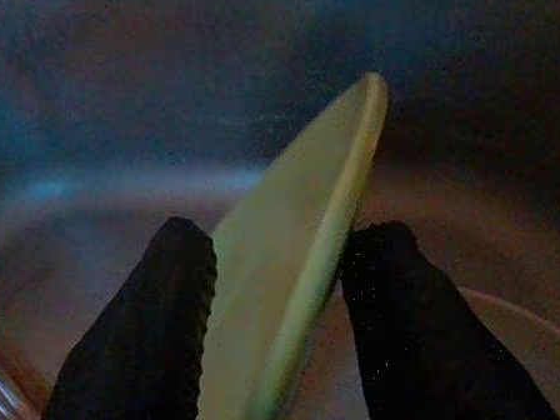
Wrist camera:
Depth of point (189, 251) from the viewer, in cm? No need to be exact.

9 cm.

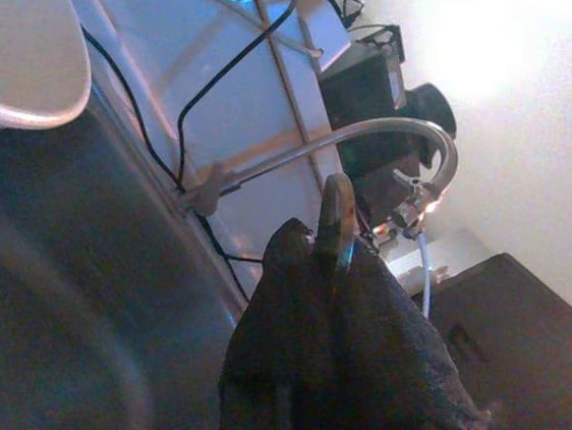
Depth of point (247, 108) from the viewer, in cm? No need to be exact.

54 cm.

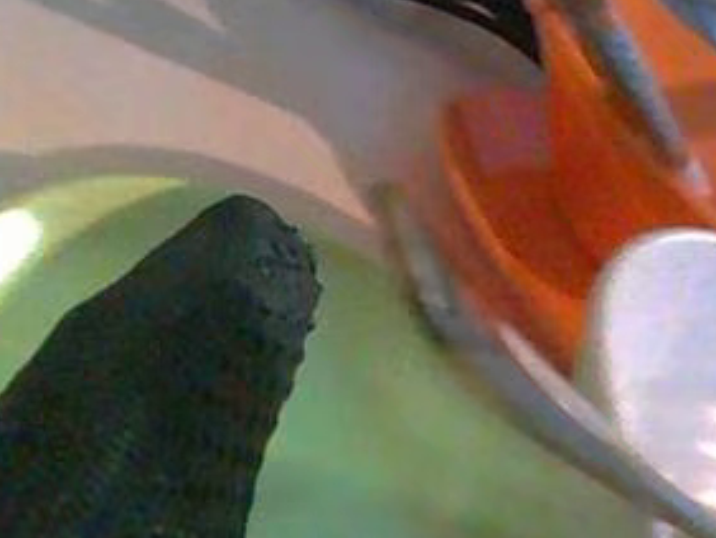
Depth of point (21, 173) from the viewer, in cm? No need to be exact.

23 cm.

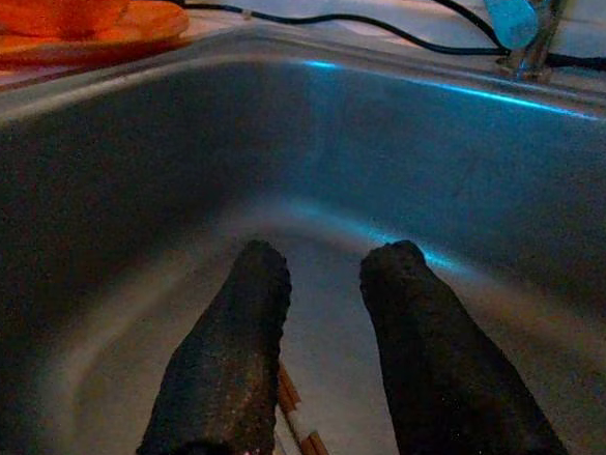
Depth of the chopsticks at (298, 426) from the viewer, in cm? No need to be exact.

28 cm.

